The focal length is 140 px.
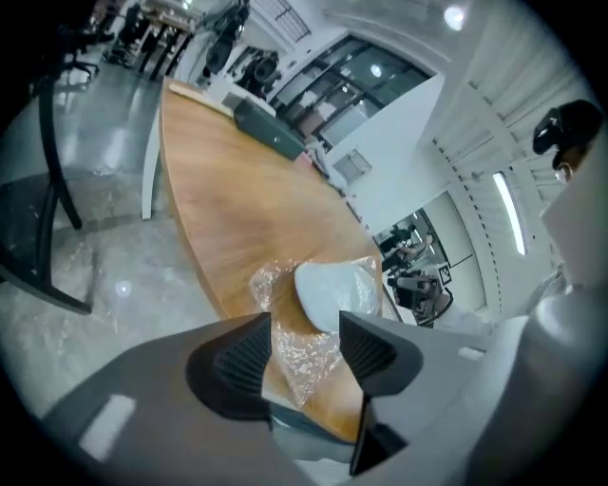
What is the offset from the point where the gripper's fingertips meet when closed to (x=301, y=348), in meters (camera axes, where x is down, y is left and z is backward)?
(0.063, 0.010, -0.026)

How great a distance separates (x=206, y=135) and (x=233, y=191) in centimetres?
15.5

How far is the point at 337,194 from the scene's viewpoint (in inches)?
32.51

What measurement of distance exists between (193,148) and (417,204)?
3709 mm

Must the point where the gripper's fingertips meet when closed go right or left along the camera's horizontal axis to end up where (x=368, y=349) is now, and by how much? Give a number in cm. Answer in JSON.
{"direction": "right", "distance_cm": 2.4}

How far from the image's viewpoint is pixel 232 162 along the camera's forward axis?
0.716ft

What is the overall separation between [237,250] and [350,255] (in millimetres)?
328

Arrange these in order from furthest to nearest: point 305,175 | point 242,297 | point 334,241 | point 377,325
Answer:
point 305,175, point 334,241, point 242,297, point 377,325

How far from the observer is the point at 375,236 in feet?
10.73

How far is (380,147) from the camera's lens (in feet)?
8.64

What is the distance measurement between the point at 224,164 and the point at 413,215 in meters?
3.83

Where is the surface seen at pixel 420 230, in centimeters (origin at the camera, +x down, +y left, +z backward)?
(-31.8, -277.9, -286.7)

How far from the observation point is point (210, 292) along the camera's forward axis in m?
0.11

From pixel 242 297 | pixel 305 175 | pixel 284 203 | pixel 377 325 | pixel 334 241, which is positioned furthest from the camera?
pixel 305 175

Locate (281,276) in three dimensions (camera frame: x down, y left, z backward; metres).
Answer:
(0.041, 0.027, -0.173)

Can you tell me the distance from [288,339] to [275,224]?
160 millimetres

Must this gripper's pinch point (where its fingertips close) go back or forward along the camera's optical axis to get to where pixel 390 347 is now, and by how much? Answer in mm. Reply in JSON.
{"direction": "back", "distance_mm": 66}

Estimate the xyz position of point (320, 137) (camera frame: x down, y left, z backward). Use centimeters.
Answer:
(-299.1, -46.8, -346.7)

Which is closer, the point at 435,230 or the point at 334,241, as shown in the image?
the point at 334,241

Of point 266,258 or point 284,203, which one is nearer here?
point 266,258

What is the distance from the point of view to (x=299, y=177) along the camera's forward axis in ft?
1.48

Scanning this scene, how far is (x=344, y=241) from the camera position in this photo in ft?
1.42

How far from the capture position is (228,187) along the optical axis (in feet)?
0.60

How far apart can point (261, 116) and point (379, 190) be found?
3295 millimetres

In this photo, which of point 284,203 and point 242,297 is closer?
point 242,297

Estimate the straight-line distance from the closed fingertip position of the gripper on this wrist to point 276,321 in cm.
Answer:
5.1

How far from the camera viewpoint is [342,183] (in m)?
0.89
